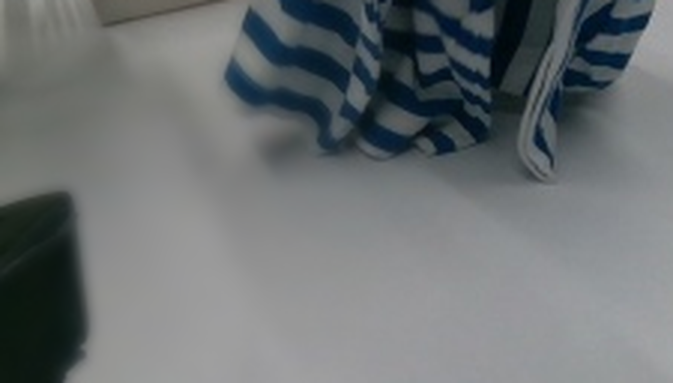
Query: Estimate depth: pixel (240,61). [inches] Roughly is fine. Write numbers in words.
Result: Ten inches.
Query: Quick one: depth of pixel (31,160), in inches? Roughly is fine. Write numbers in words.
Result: Eleven inches.
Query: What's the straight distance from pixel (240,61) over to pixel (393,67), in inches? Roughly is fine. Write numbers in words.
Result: Two inches.
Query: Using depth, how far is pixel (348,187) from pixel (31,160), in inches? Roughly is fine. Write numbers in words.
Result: Six inches.
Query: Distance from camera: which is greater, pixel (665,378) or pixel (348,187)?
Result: Pixel (348,187).
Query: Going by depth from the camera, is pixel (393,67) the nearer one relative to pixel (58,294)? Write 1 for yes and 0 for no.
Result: 0
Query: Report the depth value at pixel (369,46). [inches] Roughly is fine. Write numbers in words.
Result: Nine inches.
